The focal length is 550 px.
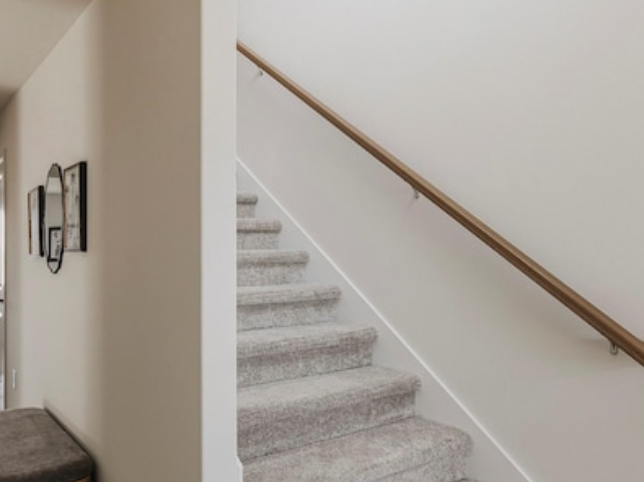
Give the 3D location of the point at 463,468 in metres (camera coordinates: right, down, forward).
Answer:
(0.56, 0.91, 2.25)

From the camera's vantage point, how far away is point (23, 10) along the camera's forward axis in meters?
2.46

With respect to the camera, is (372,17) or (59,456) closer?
(59,456)

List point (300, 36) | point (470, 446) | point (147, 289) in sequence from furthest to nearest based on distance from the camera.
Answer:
1. point (300, 36)
2. point (470, 446)
3. point (147, 289)

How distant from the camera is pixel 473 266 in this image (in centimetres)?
229

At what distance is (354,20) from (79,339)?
209cm

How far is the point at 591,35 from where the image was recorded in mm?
1982

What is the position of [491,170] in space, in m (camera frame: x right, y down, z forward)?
(0.64, -0.27, 2.26)

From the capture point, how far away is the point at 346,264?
2860 millimetres

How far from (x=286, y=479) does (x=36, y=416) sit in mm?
1697

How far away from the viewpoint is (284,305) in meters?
2.70

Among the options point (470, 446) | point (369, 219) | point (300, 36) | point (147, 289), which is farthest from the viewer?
point (300, 36)

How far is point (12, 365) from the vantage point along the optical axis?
3.71m

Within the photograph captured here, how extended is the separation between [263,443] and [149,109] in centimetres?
128

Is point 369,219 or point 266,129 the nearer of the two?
point 369,219

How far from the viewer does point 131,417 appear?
6.56ft

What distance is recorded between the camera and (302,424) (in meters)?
2.07

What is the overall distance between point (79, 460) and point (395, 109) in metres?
2.11

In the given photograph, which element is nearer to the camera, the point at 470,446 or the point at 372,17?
the point at 470,446

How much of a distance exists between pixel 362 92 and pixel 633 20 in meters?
1.19

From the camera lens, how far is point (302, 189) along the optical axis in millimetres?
3141

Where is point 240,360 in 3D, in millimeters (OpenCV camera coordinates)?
(-336, 491, 2204)

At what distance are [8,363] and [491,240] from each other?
3535 millimetres
